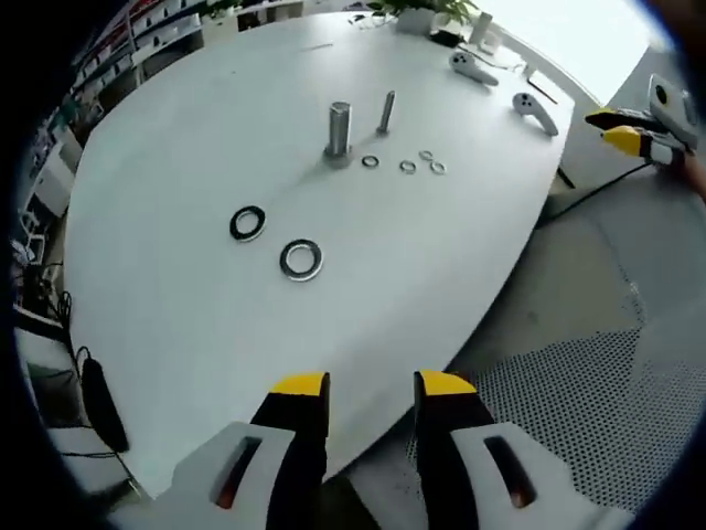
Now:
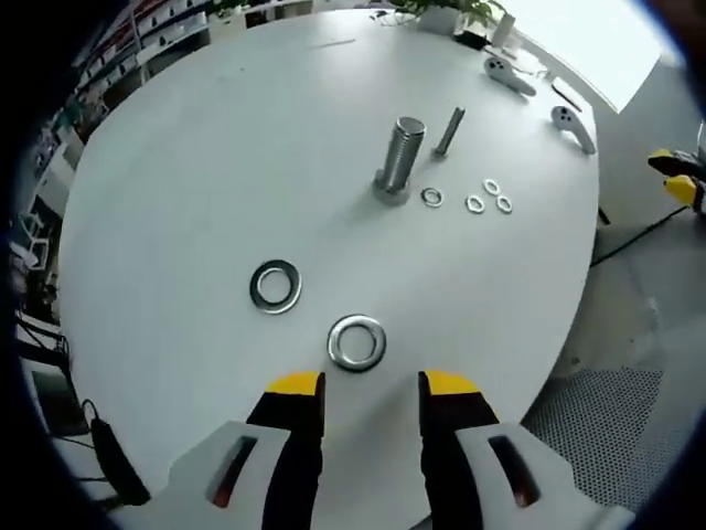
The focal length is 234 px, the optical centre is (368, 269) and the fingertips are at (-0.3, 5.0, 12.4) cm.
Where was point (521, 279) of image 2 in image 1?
[449, 224]
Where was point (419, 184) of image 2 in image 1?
[361, 153]
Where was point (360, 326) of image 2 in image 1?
[305, 245]
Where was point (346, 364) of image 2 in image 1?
[293, 275]
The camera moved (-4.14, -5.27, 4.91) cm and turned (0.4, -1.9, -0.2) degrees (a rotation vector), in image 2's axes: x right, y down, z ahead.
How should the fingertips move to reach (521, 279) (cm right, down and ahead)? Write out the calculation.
In image 1: (449, 224)
Lens distortion: too large to triangulate
Estimated depth ~ 16.7 cm
Right of the camera ~ 12.9 cm
Down from the camera ~ 0.8 cm
From the fingertips = (right, down, depth) - fingertips = (12.9, 0.8, 16.7) - (-0.3, 5.0, 12.4) = (13.2, -4.2, 4.3) cm
Between the fingers? no
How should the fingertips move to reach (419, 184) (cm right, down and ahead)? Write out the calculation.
In image 1: (361, 153)
Lens distortion: small
Without the rotation = (361, 153) rotated by (-0.4, 1.9, 0.2) degrees = (369, 155)
Shift in x = 369 - 419 = -50 px
Pixels from centre = 369 - 368 = 1 px
Depth = (focal length * move right - pixels from centre * move ahead) / shift = (234 * (-4.14) - 1 * 4.91) / (-50) = (-968.76 - 4.91) / (-50) = -973.67 / (-50) = 19.5 cm
Right of the camera ~ 4.6 cm
Down from the camera ~ -7.5 cm
From the fingertips = (right, down, depth) - fingertips = (4.6, -7.5, 19.5) - (-0.3, 5.0, 12.4) = (4.9, -12.5, 7.1) cm
Between the fingers? no
